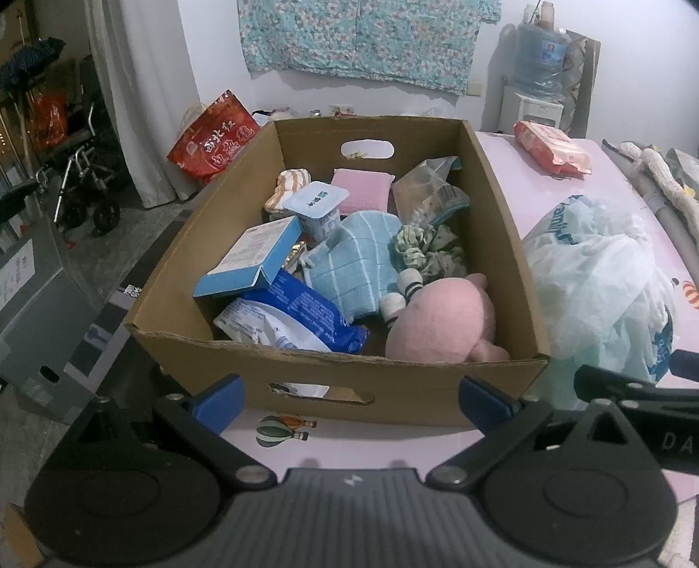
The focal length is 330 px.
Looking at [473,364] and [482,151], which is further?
[482,151]

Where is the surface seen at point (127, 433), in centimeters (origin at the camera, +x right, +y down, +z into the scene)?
(-5.9, 3.9, 6.7)

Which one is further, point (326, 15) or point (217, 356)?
point (326, 15)

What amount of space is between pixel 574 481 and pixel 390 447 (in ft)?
0.737

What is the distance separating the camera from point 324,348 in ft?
0.874

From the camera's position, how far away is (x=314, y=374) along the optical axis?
7.90 inches

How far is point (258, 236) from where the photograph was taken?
350 mm

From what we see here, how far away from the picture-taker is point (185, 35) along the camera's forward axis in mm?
1065

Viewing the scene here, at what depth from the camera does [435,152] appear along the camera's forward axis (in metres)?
0.451

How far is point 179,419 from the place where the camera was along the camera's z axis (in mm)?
75

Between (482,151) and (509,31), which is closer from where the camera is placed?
(482,151)

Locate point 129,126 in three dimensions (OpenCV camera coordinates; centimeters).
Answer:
(-112.0, -81.4, 127.1)

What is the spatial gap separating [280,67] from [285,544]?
2161mm

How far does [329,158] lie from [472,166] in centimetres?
22.9

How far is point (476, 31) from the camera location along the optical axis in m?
1.292

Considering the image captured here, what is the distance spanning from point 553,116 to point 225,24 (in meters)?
1.851

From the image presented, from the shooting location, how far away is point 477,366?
0.561ft

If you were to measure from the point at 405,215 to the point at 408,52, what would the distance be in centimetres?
160.9

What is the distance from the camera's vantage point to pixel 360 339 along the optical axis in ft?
0.941

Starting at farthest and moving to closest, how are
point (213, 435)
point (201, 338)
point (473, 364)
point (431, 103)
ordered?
point (431, 103), point (201, 338), point (473, 364), point (213, 435)

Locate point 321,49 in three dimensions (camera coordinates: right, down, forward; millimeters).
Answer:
(-162, -1349, 1552)

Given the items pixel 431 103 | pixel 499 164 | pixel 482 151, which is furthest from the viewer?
pixel 431 103

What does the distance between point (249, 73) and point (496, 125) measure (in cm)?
153.8
